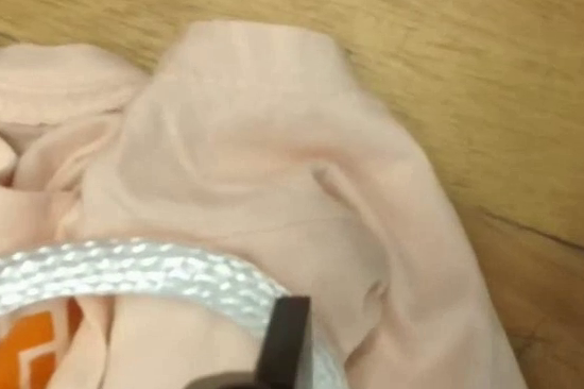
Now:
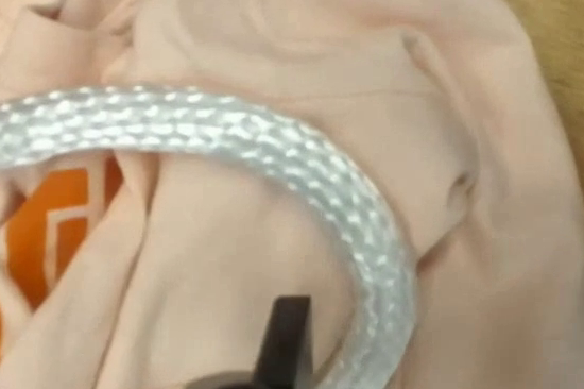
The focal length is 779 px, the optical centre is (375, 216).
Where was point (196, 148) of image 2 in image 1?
[144, 290]
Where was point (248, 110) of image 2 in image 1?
[186, 254]
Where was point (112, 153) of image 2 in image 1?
[71, 298]
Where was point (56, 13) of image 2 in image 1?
[13, 174]
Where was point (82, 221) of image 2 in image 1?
[50, 356]
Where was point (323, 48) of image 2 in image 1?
[246, 187]
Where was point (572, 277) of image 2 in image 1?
[483, 355]
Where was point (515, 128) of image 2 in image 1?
[420, 231]
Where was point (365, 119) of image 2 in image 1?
[287, 247]
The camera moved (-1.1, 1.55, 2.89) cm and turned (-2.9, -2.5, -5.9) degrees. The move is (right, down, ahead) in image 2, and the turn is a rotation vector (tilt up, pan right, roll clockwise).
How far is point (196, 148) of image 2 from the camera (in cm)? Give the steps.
Same point in image 1: (144, 290)
Lens distortion: small
Without the rotation = (144, 290) rotated by (2.9, 2.5, 5.9) degrees = (177, 228)
Shift in y = 228 - 148 = 80 px
Pixels from centre = 228 - 216 = 12 px
Depth = (focal length × move down - pixels from centre × move ahead) / shift = (779 × 1.55 - 12 × 2.89) / 80 = (1207.45 - 34.68) / 80 = 1172.77 / 80 = 14.7 cm
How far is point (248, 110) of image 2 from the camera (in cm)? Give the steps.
Same point in image 1: (186, 254)
Lens distortion: small
Without the rotation = (186, 254) rotated by (2.9, 2.5, 5.9) degrees = (221, 197)
Shift in y = 197 - 110 = 87 px
Pixels from centre = 197 - 216 = -19 px
Depth = (focal length × move down - pixels from centre × move ahead) / shift = (779 × 1.55 - (-19) × 2.89) / 87 = (1207.45 - (-54.91)) / 87 = 1262.36 / 87 = 14.5 cm
